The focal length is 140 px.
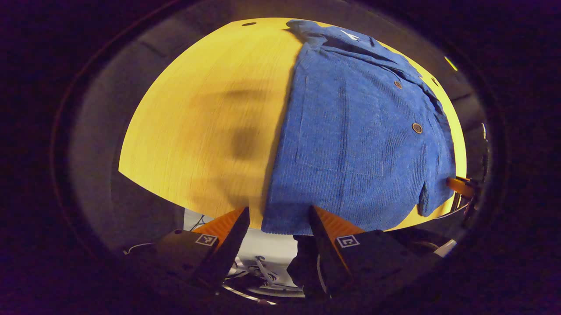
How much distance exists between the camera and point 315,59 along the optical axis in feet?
0.555

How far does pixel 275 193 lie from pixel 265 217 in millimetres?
34

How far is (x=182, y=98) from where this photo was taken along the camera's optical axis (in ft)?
0.577

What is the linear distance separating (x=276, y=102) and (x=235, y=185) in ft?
0.418

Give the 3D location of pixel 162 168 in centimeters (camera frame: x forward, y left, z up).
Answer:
(16.0, 18.2, -1.2)

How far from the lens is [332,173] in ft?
0.483

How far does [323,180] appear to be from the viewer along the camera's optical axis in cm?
14.7

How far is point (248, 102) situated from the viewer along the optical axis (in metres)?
0.167

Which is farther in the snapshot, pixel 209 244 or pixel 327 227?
pixel 327 227

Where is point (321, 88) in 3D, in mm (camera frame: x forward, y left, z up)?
(162, -56, 114)

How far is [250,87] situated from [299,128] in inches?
3.96

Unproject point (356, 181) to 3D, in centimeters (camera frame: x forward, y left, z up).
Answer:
(14.4, -8.7, -2.7)

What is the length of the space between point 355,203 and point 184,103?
301 millimetres

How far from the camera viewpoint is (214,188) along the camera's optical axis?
0.508ft

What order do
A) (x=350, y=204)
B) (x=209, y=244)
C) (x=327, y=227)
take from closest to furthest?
1. (x=209, y=244)
2. (x=327, y=227)
3. (x=350, y=204)

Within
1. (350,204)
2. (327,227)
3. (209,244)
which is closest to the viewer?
(209,244)

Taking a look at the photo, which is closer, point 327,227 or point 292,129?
point 327,227

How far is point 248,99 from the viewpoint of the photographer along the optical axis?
168mm

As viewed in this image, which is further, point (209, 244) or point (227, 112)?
point (227, 112)

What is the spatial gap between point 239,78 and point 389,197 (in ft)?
0.948

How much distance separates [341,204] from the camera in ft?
0.465

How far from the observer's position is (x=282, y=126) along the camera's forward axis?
15.8 cm

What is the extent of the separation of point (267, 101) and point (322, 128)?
0.081m
